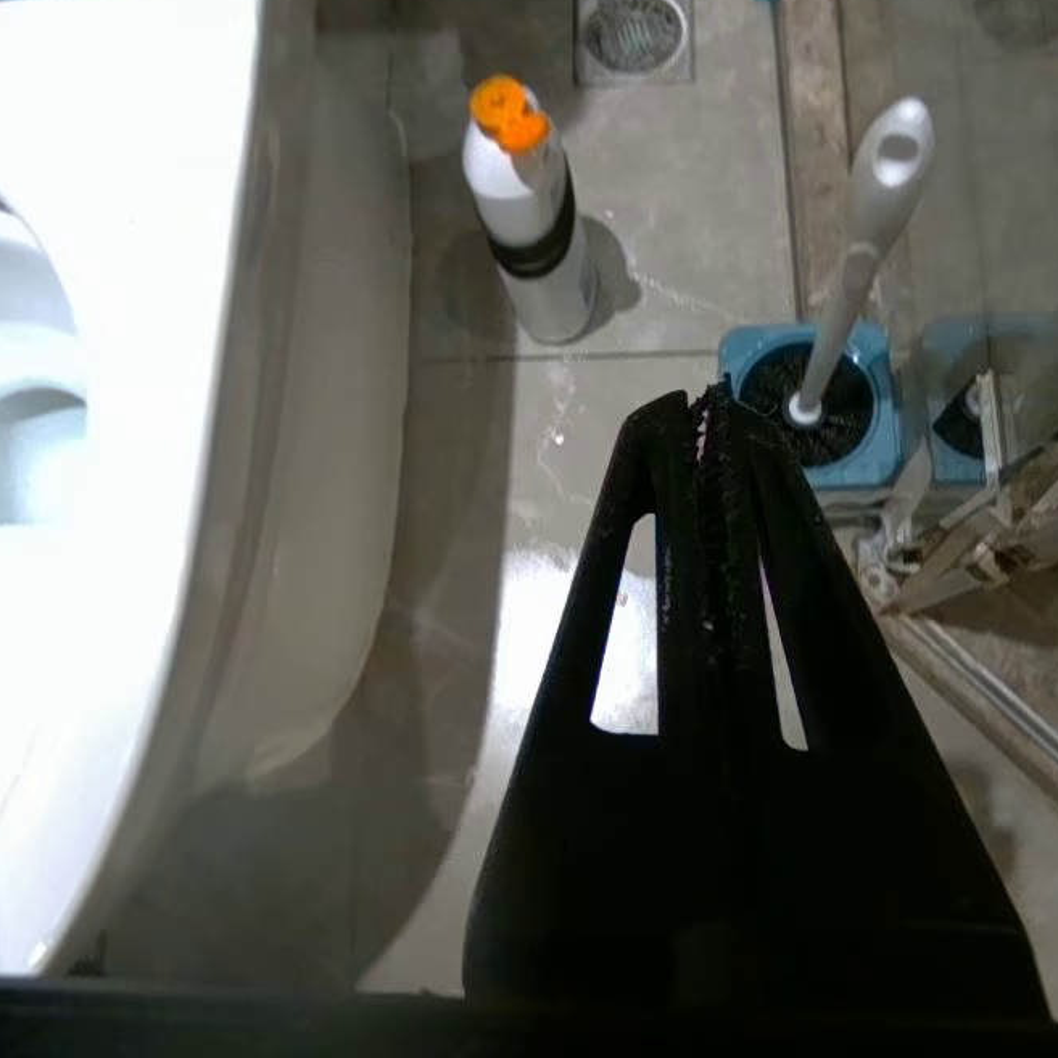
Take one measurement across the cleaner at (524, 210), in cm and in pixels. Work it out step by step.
Actual size ≈ 5.8 cm
Edges: (483, 225), (573, 193)
Apparent size = sqrt((573 - 483)^2 + (225 - 193)^2) = 96 px
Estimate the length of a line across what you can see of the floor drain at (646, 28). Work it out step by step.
Actual size ≈ 9.2 cm
Edges: (577, 31), (688, 27)
Apparent size = sqrt((688 - 577)^2 + (31 - 27)^2) = 111 px
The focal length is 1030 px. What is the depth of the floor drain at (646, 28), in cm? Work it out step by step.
Depth = focal length * actual size / apparent size = 1030 * 9.2 / 111 = 85.4 cm
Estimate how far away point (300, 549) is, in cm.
62.9
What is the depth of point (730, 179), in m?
0.81
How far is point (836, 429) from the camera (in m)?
0.59
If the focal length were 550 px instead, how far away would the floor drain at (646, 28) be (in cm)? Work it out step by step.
Depth = focal length * actual size / apparent size = 550 * 9.2 / 111 = 45.6 cm
